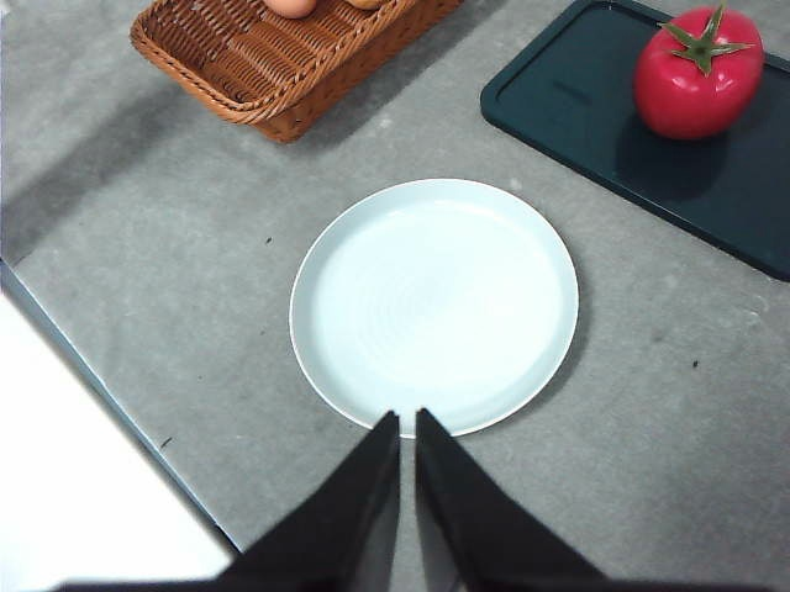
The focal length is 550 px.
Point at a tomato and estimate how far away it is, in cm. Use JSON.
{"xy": [698, 73], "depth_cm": 34.3}
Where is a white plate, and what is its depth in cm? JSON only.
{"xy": [435, 296], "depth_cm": 37.3}
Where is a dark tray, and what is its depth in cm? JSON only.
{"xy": [561, 98], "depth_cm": 43.3}
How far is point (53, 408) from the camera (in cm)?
39.0
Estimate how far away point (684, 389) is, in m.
0.323
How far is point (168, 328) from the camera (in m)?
0.402
